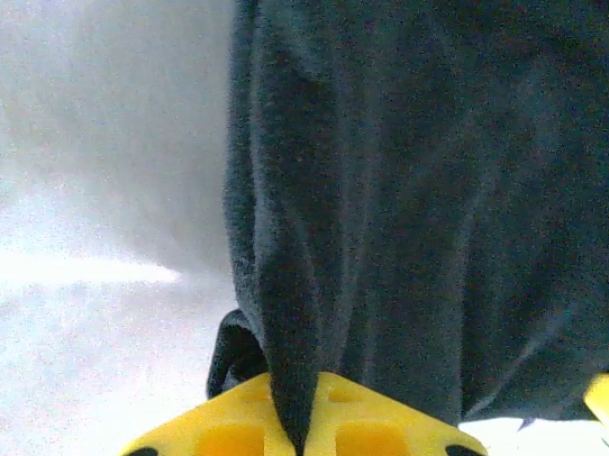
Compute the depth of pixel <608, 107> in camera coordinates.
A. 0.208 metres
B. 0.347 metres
A
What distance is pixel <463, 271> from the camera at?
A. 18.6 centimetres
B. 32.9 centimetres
A
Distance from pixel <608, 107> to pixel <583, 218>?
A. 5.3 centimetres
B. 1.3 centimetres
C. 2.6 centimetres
A
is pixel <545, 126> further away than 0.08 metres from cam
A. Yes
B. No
A
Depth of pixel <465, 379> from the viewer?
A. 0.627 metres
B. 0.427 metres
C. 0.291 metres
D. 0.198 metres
D
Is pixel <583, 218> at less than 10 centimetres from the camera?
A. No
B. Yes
A
